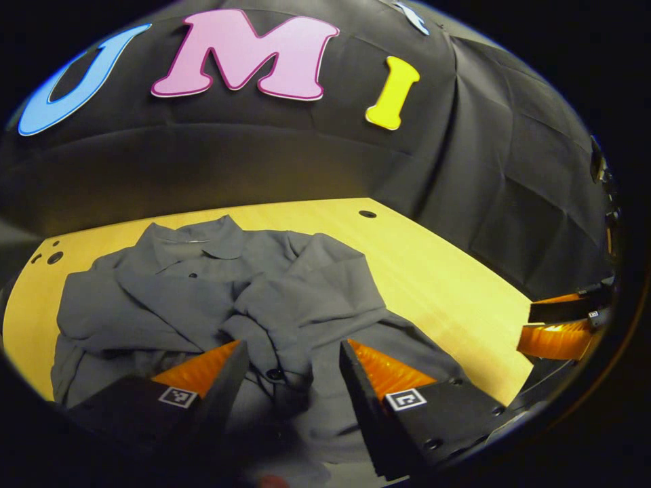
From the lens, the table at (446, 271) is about 43.3 cm away.
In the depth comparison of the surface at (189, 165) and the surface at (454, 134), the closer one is the surface at (189, 165).
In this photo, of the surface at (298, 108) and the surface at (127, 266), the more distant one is the surface at (298, 108).
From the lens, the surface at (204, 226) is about 38.1 cm away.
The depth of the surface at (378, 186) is 69.9 cm.
